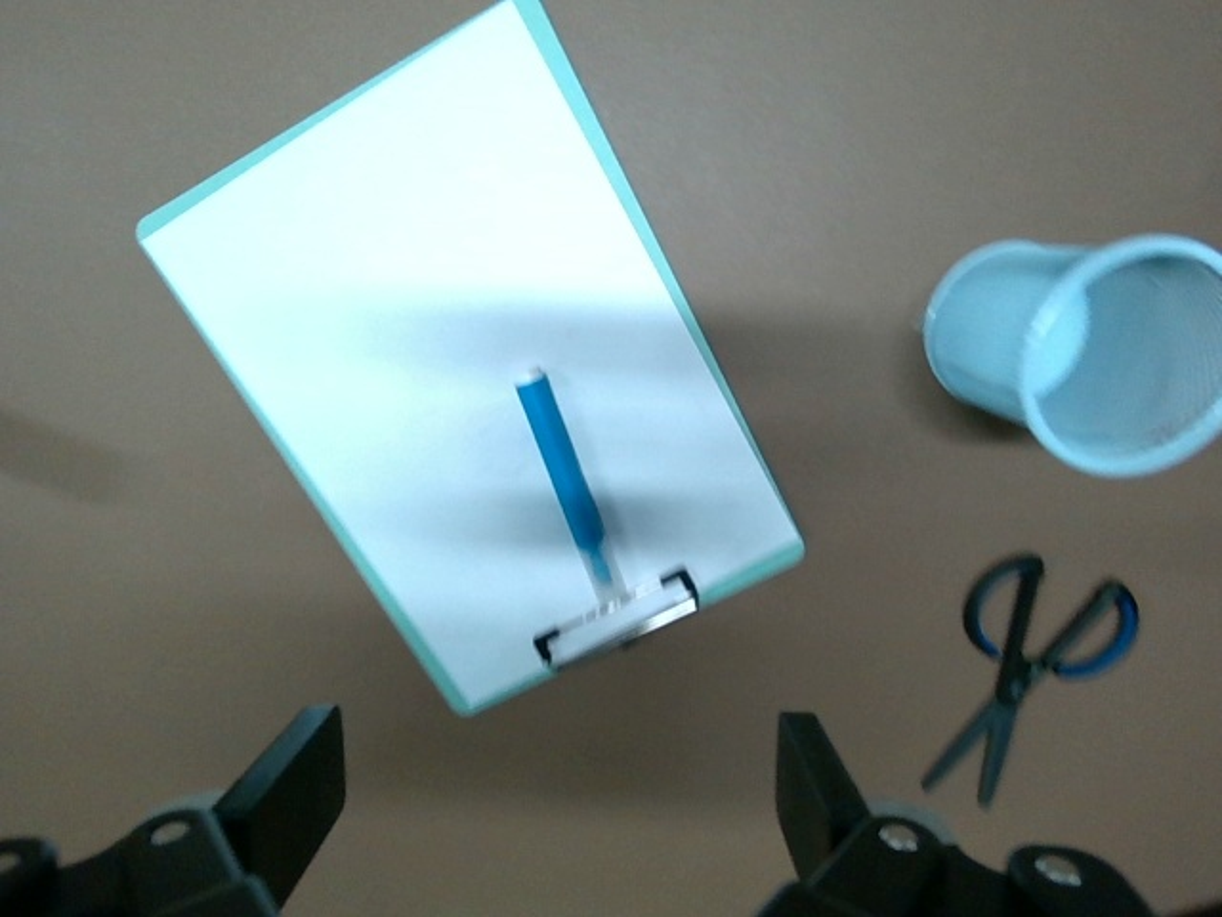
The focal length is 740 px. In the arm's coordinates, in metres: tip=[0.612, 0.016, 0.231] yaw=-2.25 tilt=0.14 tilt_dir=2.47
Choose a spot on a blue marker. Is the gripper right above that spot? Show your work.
Blue marker: pixel (537, 396)
Going straight down, the gripper lands at: (590, 465)
Offset right in the image ≈ -0.025 m
Offset up in the image ≈ 0.039 m
Image right, in the arm's axes = (cos(yaw), sin(yaw)) = (cos(-2.25), sin(-2.25)) = (-0.628, -0.778)
Image up, in the arm's axes = (-sin(yaw), cos(yaw)) = (0.778, -0.628)
Move = offset right × image right + offset up × image up = -0.025 × (-0.628, -0.778) + 0.039 × (0.778, -0.628) = (0.046, -0.005) m
Target = tip + move = (0.612, 0.016) + (0.046, -0.005) = (0.658, 0.011) m
Length of the move = √(0.046² + (-0.005)²) = 0.046 m
Lined up (within 0.02 m)? 0.046 ≥ 0.02, so no
